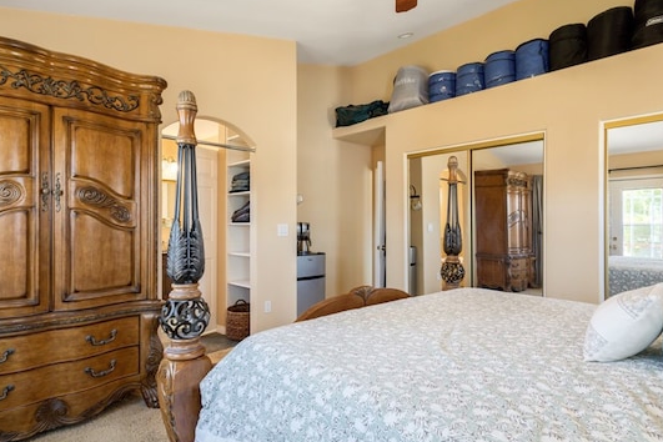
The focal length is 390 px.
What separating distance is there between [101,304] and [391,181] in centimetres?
286

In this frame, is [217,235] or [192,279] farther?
[217,235]

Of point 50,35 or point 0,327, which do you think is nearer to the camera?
point 0,327

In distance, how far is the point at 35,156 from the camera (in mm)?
2267

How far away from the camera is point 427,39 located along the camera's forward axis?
415 centimetres

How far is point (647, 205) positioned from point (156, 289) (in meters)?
3.42

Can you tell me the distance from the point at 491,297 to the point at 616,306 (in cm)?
102

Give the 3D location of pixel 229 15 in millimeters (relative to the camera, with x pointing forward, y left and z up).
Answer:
(3461, 889, 1795)

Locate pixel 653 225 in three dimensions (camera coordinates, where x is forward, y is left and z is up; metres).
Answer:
(2.60, -2.20, -0.03)

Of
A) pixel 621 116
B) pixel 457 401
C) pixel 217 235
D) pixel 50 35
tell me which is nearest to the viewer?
pixel 457 401

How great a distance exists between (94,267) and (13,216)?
491mm

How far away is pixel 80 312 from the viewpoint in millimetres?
2396

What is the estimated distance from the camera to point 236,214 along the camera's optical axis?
454 centimetres

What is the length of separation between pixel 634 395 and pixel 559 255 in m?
2.21

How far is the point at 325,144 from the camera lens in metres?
4.86

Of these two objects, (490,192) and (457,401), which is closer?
(457,401)

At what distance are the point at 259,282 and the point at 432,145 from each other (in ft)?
7.12

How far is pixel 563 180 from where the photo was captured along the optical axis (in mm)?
2935

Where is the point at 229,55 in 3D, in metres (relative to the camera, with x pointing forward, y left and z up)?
(3.81, 0.98, 1.59)

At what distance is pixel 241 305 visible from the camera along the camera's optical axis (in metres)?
4.45

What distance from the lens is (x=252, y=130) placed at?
3917 mm

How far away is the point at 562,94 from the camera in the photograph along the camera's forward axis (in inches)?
114

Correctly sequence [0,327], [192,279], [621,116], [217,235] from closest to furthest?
1. [192,279]
2. [0,327]
3. [621,116]
4. [217,235]
